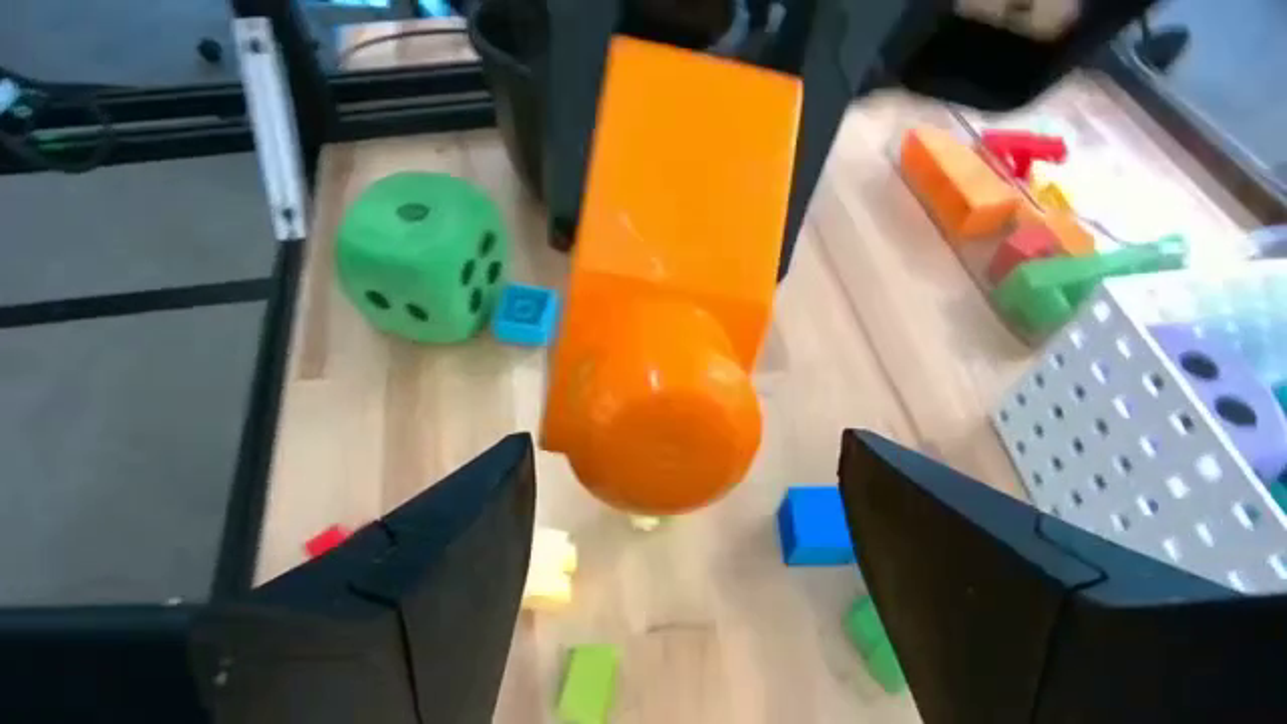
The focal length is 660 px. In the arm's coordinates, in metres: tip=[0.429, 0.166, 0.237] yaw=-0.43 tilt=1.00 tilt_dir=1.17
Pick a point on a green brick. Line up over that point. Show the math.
Green brick: at (592, 660)
Going straight down, the gripper lands at: (706, 469)
Gap right in the image ≈ -0.044 m
Gap up in the image ≈ 0.015 m, ignoring height (the point only appears below the landing spot because of the viewpoint)
Image right, in the arm's axes = (cos(yaw), sin(yaw)) = (cos(-0.43), sin(-0.43)) = (0.909, -0.417)
Image up, in the arm's axes = (-sin(yaw), cos(yaw)) = (0.417, 0.909)
Move = gap right · image right + gap up · image up = -0.044 · (0.909, -0.417) + 0.015 · (0.417, 0.909) = (-0.034, 0.032) m
New position = tip + move = (0.429, 0.166) + (-0.034, 0.032) = (0.395, 0.198) m
Length of the move = √((-0.034)² + 0.032²) = 0.047 m
Lined up before moving (within 0.02 m)? 0.047 ≥ 0.02, so no
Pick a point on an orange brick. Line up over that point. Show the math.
Orange brick: at (968, 194)
Going straight down, the gripper lands at: (706, 469)
Gap right in the image ≈ 0.212 m
Gap up in the image ≈ 0.324 m
Image right, in the arm's axes = (cos(yaw), sin(yaw)) = (cos(-0.43), sin(-0.43)) = (0.909, -0.417)
Image up, in the arm's axes = (-sin(yaw), cos(yaw)) = (0.417, 0.909)
Move = gap right · image right + gap up · image up = 0.212 · (0.909, -0.417) + 0.324 · (0.417, 0.909) = (0.328, 0.206) m
New position = tip + move = (0.429, 0.166) + (0.328, 0.206) = (0.757, 0.372) m
Length of the move = √(0.328² + 0.206²) = 0.387 m
Lined up before moving (within 0.02 m)? 0.387 ≥ 0.02, so no
